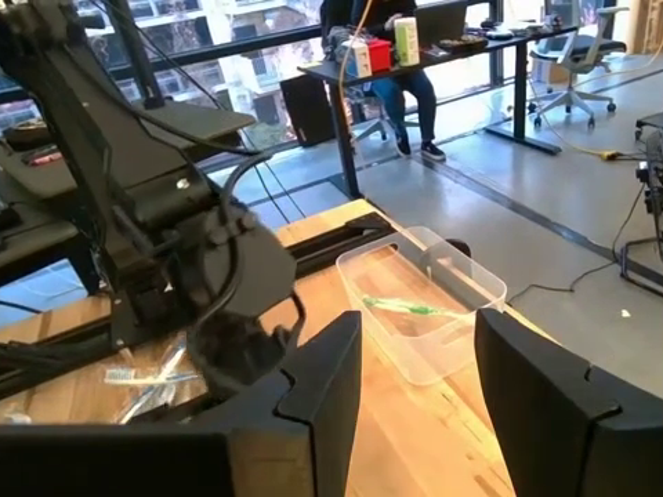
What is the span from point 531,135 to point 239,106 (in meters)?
2.277

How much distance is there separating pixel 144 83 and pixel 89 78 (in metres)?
1.073

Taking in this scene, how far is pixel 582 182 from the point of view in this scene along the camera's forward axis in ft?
8.256

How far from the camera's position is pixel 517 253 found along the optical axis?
2086 mm

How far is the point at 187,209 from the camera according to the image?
1.195 ft

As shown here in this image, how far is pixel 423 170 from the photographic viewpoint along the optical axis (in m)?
3.088

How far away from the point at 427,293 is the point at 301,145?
3.146 meters

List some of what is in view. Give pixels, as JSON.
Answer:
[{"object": "clear bin", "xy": [424, 298]}]

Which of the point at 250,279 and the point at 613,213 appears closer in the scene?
the point at 250,279

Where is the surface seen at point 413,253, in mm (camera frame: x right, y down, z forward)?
(127, 7, 677)

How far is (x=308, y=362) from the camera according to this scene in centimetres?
7.6

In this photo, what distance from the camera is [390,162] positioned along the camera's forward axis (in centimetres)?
328.9

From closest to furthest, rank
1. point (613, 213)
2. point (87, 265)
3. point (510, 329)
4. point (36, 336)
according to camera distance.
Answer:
point (510, 329) → point (36, 336) → point (87, 265) → point (613, 213)

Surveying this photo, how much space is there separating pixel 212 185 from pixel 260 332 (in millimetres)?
126

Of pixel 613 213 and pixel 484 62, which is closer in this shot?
pixel 613 213

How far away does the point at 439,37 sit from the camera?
2478 millimetres

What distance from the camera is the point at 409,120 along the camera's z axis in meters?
3.488

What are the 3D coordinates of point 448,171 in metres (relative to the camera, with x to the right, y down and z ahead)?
(0.806, -0.528, 3.001)
